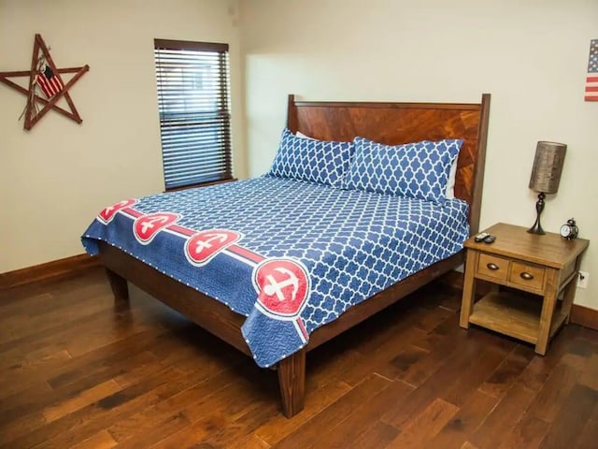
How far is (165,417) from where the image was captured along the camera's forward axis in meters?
2.03

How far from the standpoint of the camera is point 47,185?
136 inches

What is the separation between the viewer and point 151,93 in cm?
393

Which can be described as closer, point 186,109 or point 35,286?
point 35,286

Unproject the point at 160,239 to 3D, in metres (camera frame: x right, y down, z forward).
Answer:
(-0.73, 0.08, 2.41)

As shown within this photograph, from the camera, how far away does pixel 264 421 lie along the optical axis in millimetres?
2010

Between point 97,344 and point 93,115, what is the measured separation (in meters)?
1.91

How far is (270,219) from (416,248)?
2.75ft

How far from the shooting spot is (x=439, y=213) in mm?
2770

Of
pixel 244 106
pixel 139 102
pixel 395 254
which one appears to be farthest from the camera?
pixel 244 106

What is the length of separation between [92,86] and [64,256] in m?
1.37

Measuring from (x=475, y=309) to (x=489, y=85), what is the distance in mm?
1427

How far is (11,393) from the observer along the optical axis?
7.20 feet

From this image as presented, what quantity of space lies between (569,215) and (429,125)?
106 cm

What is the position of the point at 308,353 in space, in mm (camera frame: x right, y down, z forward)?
(55, 718, 2543)

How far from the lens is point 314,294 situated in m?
1.97

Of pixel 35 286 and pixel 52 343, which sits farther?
pixel 35 286

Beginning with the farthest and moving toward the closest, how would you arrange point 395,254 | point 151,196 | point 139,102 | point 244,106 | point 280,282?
point 244,106 → point 139,102 → point 151,196 → point 395,254 → point 280,282

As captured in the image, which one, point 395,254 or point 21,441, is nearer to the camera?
point 21,441

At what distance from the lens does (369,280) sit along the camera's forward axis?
2275 mm

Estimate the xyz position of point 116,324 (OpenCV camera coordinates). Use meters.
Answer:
(-1.14, 0.62, 2.85)

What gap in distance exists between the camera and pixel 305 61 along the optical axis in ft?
13.0

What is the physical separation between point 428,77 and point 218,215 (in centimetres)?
178
